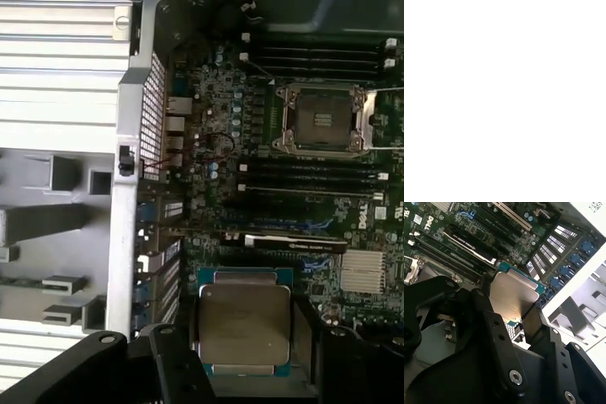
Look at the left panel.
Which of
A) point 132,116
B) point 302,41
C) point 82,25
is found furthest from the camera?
point 82,25

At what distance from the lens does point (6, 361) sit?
427mm

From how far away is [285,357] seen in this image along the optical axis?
15.4 centimetres

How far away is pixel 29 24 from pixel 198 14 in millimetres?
226

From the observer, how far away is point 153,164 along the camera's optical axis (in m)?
0.307

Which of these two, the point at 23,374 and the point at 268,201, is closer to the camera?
the point at 268,201

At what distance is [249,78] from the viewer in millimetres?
357

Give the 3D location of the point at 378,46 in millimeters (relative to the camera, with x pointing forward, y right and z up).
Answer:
(337, 184, 163)

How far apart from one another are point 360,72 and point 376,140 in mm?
74

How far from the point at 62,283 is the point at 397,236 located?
1.219 feet

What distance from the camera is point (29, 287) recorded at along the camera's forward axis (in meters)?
0.386

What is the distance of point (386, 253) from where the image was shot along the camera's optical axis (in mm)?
345

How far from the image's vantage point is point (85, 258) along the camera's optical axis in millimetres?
401

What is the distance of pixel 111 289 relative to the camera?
0.223 metres

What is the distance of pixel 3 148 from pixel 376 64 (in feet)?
1.426

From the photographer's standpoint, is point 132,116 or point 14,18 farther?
point 14,18

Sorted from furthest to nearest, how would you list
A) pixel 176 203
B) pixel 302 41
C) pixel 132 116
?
pixel 302 41, pixel 176 203, pixel 132 116

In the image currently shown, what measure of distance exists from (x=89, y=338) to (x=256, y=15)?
13.06 inches

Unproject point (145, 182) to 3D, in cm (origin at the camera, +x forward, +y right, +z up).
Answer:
(28.9, -4.8, 1.7)

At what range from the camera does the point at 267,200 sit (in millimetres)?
356

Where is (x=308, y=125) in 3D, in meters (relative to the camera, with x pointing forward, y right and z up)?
(0.349, 0.113, 0.081)

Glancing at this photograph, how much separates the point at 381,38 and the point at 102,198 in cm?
35.3
